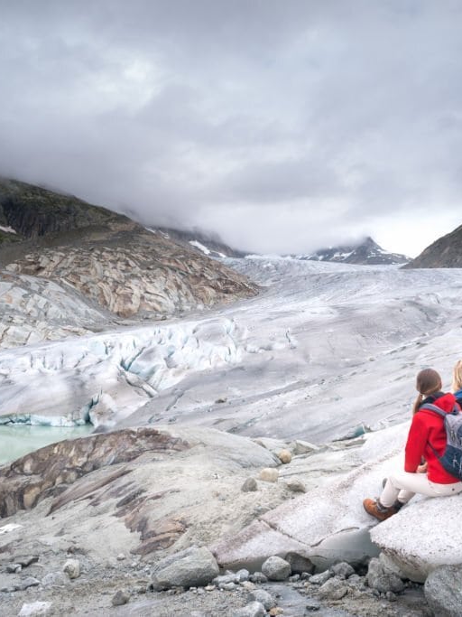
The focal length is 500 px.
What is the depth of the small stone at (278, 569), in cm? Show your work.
Opposite edges: (261, 568), (291, 568)
True span ≈ 26.2 cm
Apparent span = 291 - 261 = 30 px
Distance = focal length · true span / apparent span = 500 · 26.2 / 30 = 436.7 cm
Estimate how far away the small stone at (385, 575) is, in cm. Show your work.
Opposite edges: (366, 581), (403, 581)
True span ≈ 28.8 cm
Apparent span = 403 - 366 = 37 px
Distance = focal length · true span / apparent span = 500 · 28.8 / 37 = 389.2 cm
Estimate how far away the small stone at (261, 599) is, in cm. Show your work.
Opposite edges: (251, 590), (276, 606)
True span ≈ 22.3 cm
Apparent span = √((276 - 251)² + (606 - 590)²) = 30 px
Distance = focal length · true span / apparent span = 500 · 22.3 / 30 = 371.7 cm
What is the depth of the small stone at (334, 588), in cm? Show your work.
Opposite edges: (317, 589), (348, 589)
True span ≈ 23.6 cm
Apparent span = 348 - 317 = 31 px
Distance = focal length · true span / apparent span = 500 · 23.6 / 31 = 380.6 cm
